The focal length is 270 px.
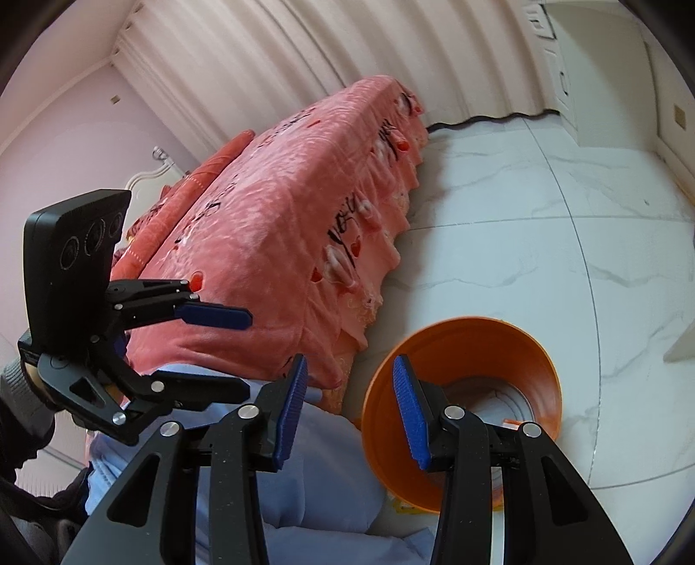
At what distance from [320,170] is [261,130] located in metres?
1.651

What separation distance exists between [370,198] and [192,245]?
1.504ft

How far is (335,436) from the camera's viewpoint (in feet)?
1.390

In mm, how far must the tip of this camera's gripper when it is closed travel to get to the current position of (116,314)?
156

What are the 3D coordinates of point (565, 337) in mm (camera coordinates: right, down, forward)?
(527, 102, 481)

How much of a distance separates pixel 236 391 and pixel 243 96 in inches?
84.23

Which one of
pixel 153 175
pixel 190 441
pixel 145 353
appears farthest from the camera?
pixel 153 175

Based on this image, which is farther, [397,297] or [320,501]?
[397,297]

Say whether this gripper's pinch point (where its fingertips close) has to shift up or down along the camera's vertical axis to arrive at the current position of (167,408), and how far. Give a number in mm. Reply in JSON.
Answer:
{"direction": "down", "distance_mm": 20}

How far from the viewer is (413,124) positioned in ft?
3.358

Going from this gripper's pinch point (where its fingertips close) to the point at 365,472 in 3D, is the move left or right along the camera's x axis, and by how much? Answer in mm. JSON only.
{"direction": "right", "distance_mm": 35}

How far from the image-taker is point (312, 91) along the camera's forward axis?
1.343 meters

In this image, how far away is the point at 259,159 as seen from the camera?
754 millimetres

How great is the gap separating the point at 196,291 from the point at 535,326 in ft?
2.377

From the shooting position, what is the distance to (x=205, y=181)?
1238mm

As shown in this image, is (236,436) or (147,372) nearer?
(236,436)

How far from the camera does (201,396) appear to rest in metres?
0.116

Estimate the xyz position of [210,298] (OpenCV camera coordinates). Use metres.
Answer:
(-0.203, 0.006, 0.365)

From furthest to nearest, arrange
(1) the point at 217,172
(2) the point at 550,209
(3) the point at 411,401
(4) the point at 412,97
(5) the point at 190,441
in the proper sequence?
(1) the point at 217,172 > (4) the point at 412,97 > (2) the point at 550,209 > (3) the point at 411,401 > (5) the point at 190,441

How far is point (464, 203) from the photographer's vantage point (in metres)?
0.914

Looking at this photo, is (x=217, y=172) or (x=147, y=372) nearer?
(x=147, y=372)

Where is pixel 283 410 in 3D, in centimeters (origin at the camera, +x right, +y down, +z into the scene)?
(-2.1, 3.9, 8.3)

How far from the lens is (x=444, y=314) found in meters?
0.705

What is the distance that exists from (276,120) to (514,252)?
179.6 cm

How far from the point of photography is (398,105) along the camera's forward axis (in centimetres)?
90.5

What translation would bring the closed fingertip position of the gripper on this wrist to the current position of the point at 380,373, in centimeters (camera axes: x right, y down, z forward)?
(3.8, 5.3, 16.7)
